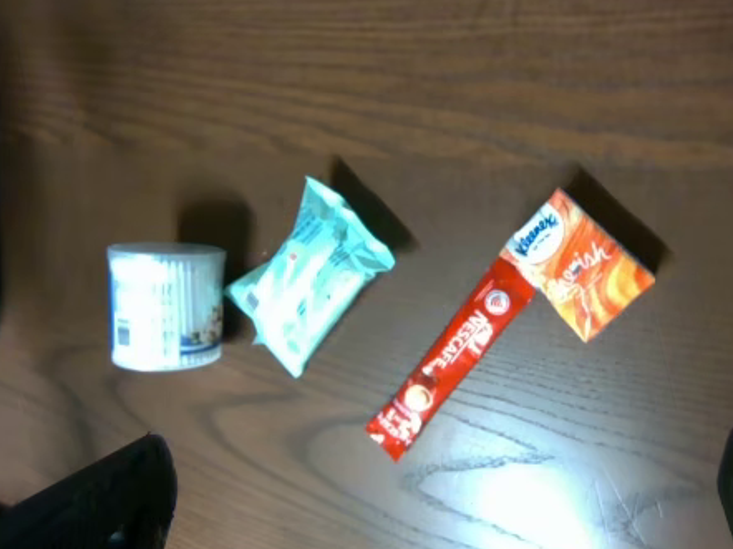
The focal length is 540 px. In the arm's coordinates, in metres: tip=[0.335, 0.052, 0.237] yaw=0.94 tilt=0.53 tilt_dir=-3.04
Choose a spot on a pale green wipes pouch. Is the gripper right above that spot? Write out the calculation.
Pale green wipes pouch: pixel (297, 292)
Where the gripper would land: (583, 330)
Offset right in the picture ~ -0.189 m
Offset up in the picture ~ 0.015 m
Picture right, in the arm's axes = (cos(yaw), sin(yaw)) = (cos(0.94), sin(0.94)) = (0.590, 0.808)
Picture up, in the arm's axes = (-sin(yaw), cos(yaw)) = (-0.808, 0.590)
Move = offset right * picture right + offset up * picture up = -0.189 * (0.590, 0.808) + 0.015 * (-0.808, 0.590) = (-0.124, -0.144) m
Goal = tip + move = (0.335, 0.052) + (-0.124, -0.144) = (0.211, -0.092) m
Length of the move = sqrt((-0.124)**2 + (-0.144)**2) = 0.190 m
Lined up (within 0.02 m)? 0.190 >= 0.02, so no
